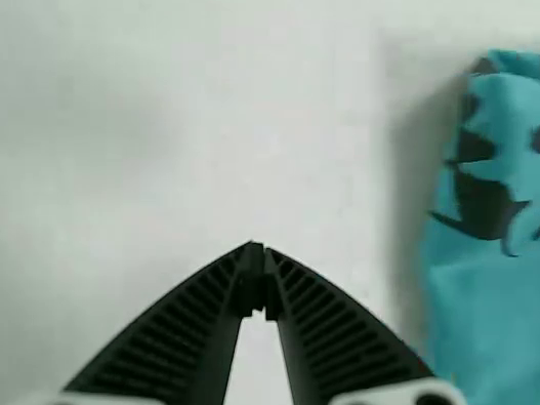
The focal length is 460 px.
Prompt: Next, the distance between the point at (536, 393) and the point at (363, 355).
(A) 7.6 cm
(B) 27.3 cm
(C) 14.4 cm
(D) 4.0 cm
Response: (C) 14.4 cm

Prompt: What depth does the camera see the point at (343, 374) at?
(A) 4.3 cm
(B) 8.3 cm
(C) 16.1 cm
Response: (B) 8.3 cm

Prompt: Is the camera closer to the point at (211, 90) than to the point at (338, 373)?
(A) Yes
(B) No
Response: (B) No

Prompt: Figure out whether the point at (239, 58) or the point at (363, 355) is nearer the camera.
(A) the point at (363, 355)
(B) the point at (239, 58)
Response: (A) the point at (363, 355)

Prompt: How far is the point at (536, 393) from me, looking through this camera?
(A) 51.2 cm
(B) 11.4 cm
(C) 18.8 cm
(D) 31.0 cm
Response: (C) 18.8 cm

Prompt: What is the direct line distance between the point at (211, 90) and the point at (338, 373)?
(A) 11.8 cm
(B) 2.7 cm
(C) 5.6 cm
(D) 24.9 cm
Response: (A) 11.8 cm

